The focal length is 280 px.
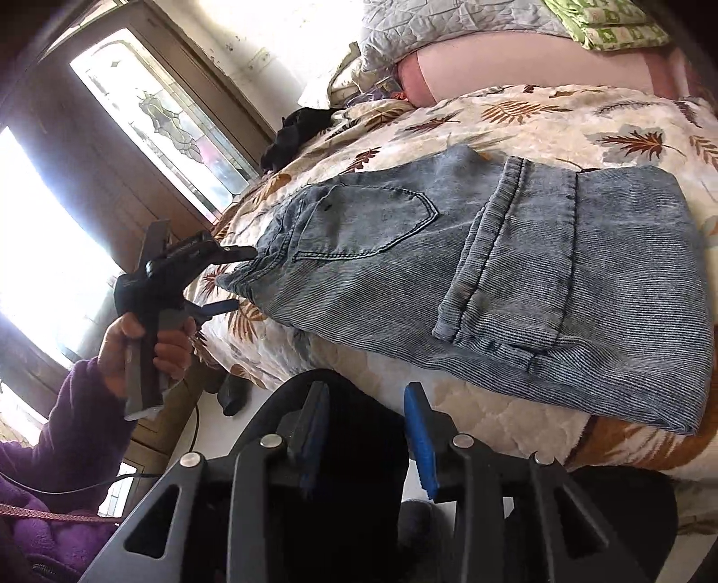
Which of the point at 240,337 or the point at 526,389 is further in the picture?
the point at 240,337

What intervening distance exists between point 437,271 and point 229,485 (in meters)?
0.17

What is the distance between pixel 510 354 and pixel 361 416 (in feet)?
0.45

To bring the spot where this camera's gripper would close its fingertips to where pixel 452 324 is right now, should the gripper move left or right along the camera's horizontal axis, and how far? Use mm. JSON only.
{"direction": "right", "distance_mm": 49}

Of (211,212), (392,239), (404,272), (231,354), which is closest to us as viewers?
(404,272)

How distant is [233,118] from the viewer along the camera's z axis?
1013mm

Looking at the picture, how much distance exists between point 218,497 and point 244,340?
0.31 meters

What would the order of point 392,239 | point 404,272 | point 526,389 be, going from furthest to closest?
point 392,239 > point 404,272 > point 526,389

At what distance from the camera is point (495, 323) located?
13.7 cm

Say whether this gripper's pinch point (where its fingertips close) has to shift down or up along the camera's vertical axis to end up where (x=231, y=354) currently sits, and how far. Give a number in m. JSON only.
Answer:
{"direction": "down", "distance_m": 0.035}

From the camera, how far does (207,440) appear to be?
900 millimetres

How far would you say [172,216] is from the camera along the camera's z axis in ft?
2.97

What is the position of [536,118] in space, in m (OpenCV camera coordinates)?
(0.255, -0.292, 0.268)

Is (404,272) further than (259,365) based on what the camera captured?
No

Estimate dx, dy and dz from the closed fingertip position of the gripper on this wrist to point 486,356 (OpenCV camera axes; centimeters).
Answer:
(6.4, -1.5, 0.8)

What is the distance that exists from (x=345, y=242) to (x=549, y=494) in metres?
0.23

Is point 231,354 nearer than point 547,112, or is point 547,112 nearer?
point 547,112

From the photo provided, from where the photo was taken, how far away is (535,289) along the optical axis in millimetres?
137

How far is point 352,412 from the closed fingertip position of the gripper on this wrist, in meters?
0.10

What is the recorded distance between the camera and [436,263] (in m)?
0.18

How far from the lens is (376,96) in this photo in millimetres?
641

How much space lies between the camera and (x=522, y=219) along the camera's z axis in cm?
16.6

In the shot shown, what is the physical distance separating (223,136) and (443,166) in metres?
1.31

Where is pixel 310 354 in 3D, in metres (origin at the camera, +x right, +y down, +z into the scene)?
(-0.054, 0.039, 0.273)

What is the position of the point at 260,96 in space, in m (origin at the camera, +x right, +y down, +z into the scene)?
(-0.554, -1.176, 1.049)

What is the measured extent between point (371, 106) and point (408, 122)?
0.807 ft

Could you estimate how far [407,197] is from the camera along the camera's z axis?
24.6cm
